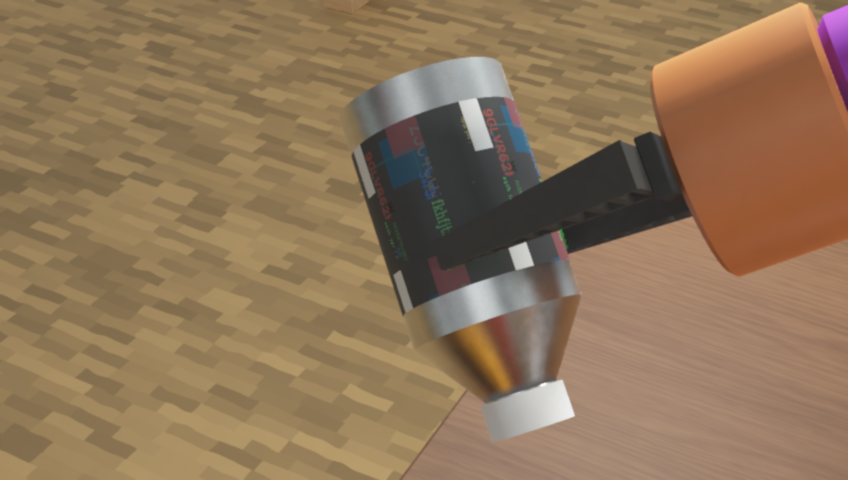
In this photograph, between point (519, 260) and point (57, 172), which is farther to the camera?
point (57, 172)

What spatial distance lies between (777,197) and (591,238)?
0.099 meters

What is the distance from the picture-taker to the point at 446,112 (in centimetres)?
39.3

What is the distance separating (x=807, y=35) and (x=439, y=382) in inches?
46.08

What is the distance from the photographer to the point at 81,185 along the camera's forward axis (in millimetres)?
1836

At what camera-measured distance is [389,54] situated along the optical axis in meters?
2.196

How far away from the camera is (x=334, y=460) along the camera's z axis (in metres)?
1.376

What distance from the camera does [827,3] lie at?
2.387 meters

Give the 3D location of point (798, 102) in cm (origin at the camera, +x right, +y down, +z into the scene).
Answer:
(10.7, -3.9, 33.6)

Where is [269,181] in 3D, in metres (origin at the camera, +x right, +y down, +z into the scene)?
(-0.244, -0.092, 1.849)

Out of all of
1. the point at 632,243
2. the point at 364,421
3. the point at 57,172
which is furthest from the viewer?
the point at 57,172

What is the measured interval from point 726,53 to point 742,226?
53 mm

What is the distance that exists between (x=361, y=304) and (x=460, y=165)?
4.020ft

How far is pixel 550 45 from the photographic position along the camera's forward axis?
7.315 feet

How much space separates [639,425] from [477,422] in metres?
0.074

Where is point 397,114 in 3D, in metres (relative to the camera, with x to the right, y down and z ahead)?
(-0.009, -0.042, 0.396)

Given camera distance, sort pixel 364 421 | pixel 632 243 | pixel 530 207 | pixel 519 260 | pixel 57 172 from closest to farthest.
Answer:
pixel 530 207
pixel 519 260
pixel 632 243
pixel 364 421
pixel 57 172

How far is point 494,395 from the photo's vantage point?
0.398m

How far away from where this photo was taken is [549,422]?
392mm

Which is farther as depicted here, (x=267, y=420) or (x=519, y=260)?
(x=267, y=420)

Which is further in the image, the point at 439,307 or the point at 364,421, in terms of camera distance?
the point at 364,421

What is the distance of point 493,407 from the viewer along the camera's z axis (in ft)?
1.305

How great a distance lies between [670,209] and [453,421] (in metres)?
0.165
